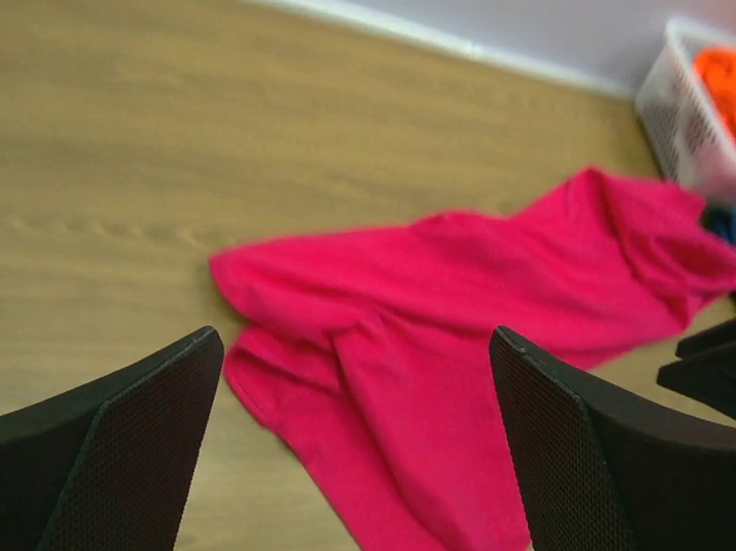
Of point x=544, y=427 and point x=628, y=333, which one is farther from the camera? -> point x=628, y=333
how far is it point x=628, y=333 to point x=673, y=110
Answer in centimeters. Just the number. -> 33.4
What's the distance from my viewpoint to point x=171, y=213 in centimeters? Just the number. -> 38.6
Could you tell me how far apart point x=99, y=336 and point x=596, y=438 really are in centimeters? Just the number. -> 32.9
Point x=579, y=345 and point x=673, y=110: which one is nearer to the camera? -> point x=579, y=345
Tell me how far into the scene point x=99, y=336 sits, measured from the camera. Answer in centimeters. Just the number. -> 32.7
If I'm looking through this camera, how far away is point x=596, y=438 in centimeters? Just the number. -> 7.9
